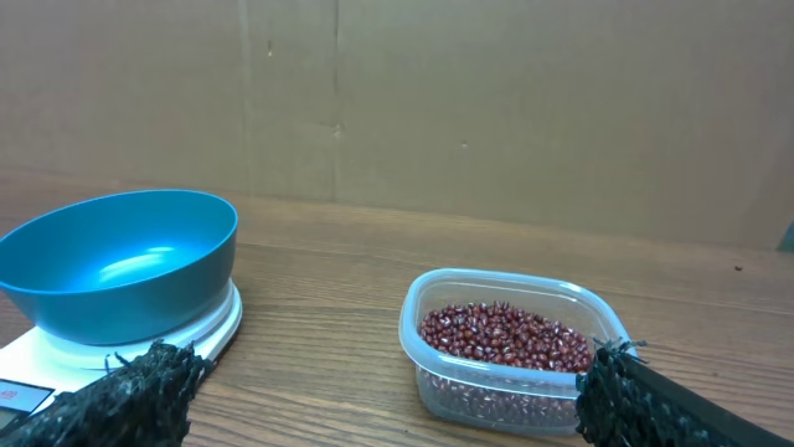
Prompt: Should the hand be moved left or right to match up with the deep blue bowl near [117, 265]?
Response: Left

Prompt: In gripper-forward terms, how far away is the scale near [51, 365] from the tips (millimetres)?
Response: About 149 millimetres

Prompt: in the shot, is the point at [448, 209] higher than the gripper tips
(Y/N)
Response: Y

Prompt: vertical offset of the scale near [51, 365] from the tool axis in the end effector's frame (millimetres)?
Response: Down 147 millimetres

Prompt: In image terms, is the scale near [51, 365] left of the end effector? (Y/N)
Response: Y

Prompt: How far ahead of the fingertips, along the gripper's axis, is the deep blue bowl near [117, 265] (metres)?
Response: About 0.250 metres

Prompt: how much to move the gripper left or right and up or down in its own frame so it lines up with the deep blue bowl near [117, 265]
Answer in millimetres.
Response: Left 261 millimetres, down 122 millimetres

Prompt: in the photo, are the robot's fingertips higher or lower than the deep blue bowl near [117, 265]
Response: Lower

